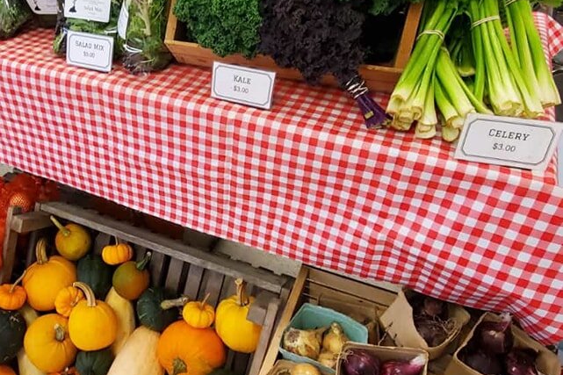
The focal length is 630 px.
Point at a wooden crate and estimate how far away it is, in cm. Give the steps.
Position in the image: (174, 276)
Opposite edges: (37, 205), (269, 336)
Span in pixels = √((269 - 37)² + (336 - 205)²) = 266 px
Real span ≈ 59.4 cm
Distance from the camera = focal length · real span / span in pixels = 630 · 59.4 / 266 = 140.7 cm
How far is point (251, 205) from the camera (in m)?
1.088
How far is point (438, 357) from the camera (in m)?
1.074
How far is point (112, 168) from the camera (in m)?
1.193
